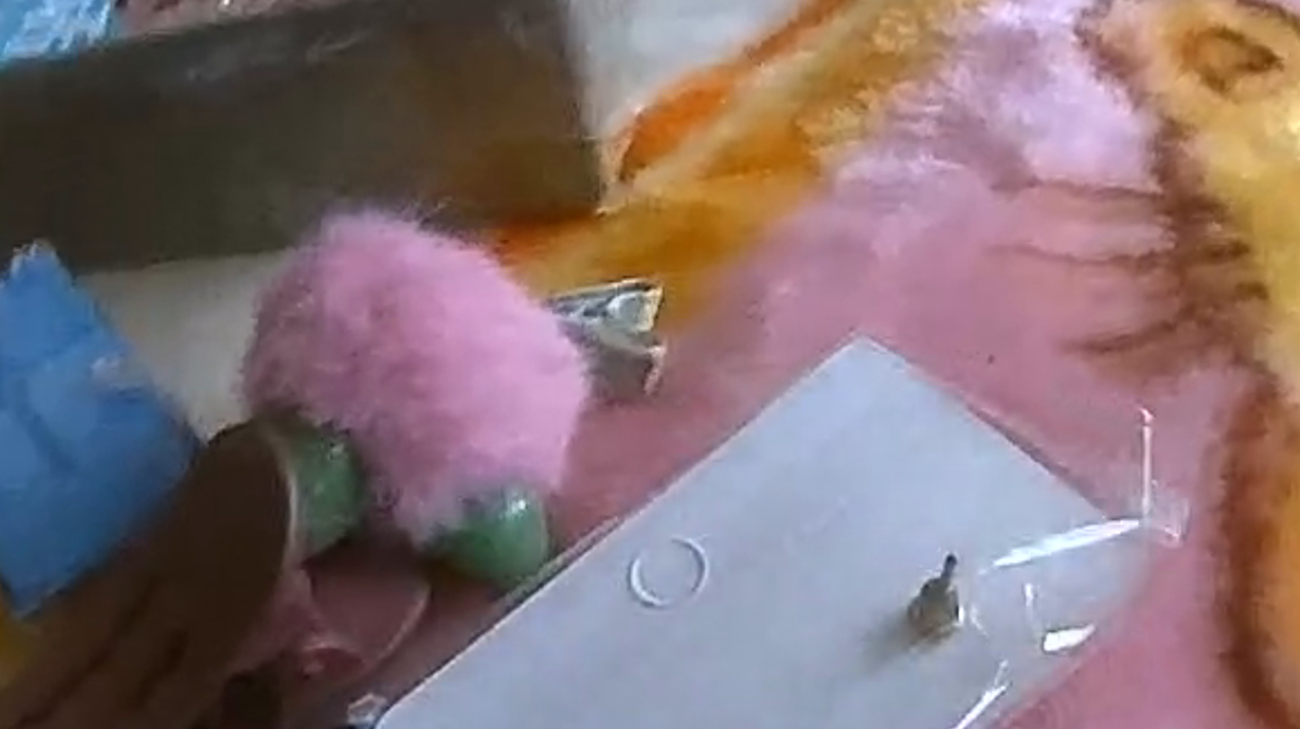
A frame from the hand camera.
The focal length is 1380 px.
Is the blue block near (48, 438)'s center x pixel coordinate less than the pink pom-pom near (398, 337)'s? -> Yes.
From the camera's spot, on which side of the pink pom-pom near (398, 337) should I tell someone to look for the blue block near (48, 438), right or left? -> Left.
